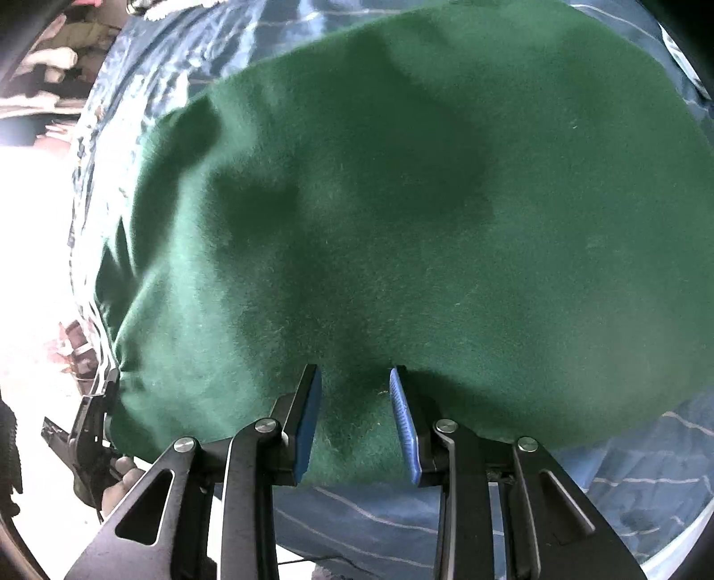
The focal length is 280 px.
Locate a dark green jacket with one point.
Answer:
[402,223]

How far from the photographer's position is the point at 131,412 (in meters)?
0.141

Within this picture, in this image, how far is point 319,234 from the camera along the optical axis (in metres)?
0.126

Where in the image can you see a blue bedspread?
[625, 491]
